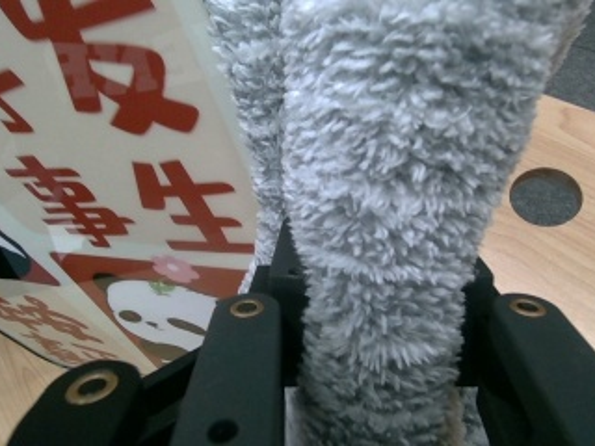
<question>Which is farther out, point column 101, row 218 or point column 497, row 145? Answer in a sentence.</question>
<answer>Of the two, point column 101, row 218 and point column 497, row 145, the farther is point column 101, row 218.</answer>
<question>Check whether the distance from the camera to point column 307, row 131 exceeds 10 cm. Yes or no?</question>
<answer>no</answer>
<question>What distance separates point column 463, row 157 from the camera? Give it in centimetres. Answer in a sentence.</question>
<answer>Seen from the camera, point column 463, row 157 lies at a depth of 5.9 cm.</answer>
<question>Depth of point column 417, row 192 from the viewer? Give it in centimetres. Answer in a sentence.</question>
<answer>The camera depth at point column 417, row 192 is 6.2 cm.</answer>
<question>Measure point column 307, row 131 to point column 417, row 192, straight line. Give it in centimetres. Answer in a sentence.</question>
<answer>The real-world distance between point column 307, row 131 and point column 417, row 192 is approximately 2.0 cm.</answer>
